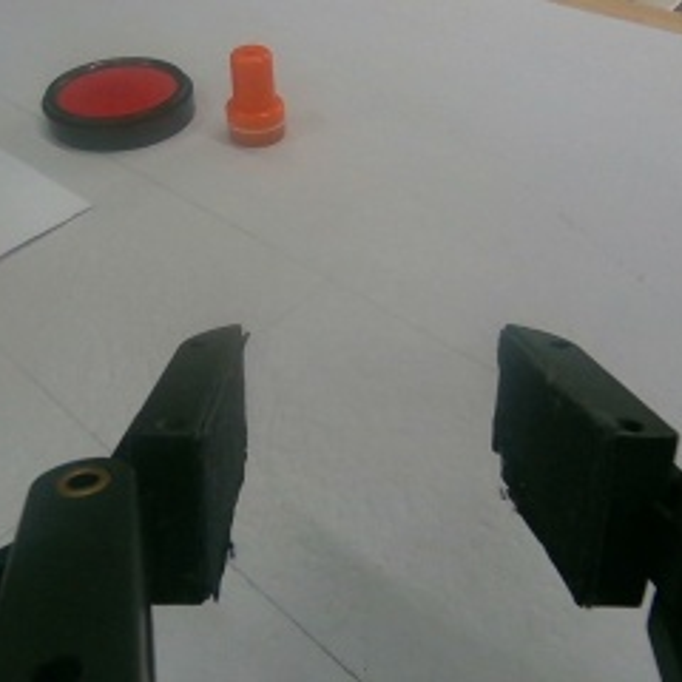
**Tell me how wide the stamp is.**
about 21 millimeters

**Find the depth of the stamp.**
about 265 millimeters

